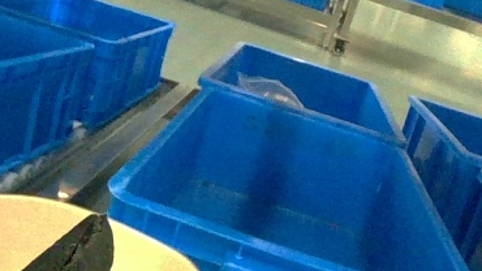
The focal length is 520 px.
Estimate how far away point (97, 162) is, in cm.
82.2
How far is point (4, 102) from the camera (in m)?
0.64
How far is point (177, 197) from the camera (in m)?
0.76
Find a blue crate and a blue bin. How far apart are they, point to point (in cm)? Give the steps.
Blue crate: pixel (304, 216), depth: about 82.7 cm
Blue bin: pixel (344, 99), depth: about 120.3 cm
Difference in the image plane: about 22.0 cm
Depth difference = 120.3 - 82.7 = 37.6 cm
Distance = sqrt(difference in the image plane^2 + depth difference^2) = sqrt(22.0^2 + 37.6^2) = 43.6 cm
